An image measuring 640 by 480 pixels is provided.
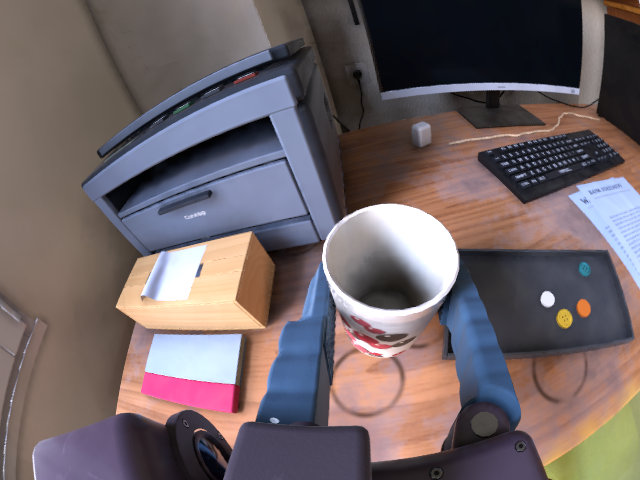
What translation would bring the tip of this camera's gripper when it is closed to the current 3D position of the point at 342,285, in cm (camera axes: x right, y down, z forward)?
(0.5, 0.2, -1.2)

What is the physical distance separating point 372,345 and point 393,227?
0.281 ft

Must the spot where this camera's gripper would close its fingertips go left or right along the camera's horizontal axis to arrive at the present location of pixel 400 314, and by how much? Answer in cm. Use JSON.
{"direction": "right", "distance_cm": 2.7}

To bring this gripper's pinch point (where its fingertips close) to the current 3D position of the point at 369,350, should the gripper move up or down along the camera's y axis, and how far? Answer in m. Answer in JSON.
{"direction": "down", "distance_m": 0.054}

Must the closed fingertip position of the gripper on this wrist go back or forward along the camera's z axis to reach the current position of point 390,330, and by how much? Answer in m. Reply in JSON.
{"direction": "back", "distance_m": 0.069}

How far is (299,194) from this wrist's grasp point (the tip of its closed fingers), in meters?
0.143

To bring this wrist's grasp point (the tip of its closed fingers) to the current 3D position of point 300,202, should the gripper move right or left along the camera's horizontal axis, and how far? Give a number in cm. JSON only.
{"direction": "left", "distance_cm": 3.7}

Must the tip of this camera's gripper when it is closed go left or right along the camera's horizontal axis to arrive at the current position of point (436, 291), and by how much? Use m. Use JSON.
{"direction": "right", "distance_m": 0.069}

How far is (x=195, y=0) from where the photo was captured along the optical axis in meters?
0.358

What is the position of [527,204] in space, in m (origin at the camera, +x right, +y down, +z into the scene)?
(0.338, -0.058, 0.311)

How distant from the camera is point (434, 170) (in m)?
0.427

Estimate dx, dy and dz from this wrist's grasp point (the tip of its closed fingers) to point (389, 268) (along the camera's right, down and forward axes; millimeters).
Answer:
(48, -8, 10)

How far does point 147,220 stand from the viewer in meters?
0.337

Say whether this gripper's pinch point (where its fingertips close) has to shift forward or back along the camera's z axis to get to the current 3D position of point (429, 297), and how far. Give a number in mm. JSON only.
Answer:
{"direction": "back", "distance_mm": 23}

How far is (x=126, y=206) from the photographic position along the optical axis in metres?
0.337

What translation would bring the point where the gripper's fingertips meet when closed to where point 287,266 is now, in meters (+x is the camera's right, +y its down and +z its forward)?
(-0.061, 0.007, 0.172)

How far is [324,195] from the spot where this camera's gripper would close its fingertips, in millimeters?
138

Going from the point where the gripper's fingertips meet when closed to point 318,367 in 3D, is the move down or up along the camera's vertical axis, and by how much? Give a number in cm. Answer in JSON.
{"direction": "down", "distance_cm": 2.1}

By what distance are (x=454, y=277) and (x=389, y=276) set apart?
0.329 ft

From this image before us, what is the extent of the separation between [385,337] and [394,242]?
7.4cm
